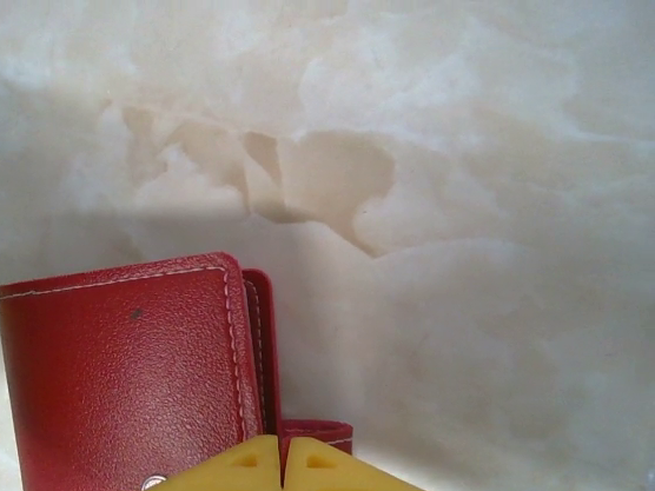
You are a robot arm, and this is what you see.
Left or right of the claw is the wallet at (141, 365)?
Pretty sure it's left.
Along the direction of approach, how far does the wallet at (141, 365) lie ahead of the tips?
0.8 in.
